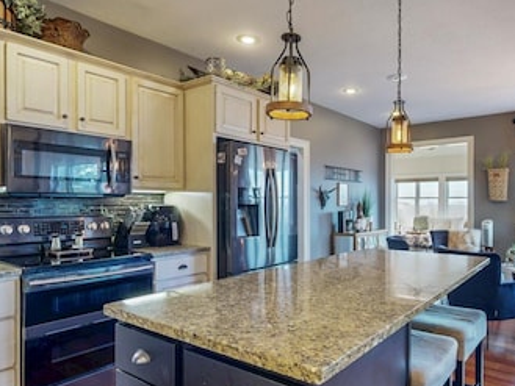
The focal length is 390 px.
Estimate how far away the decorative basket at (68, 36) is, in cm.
251.0
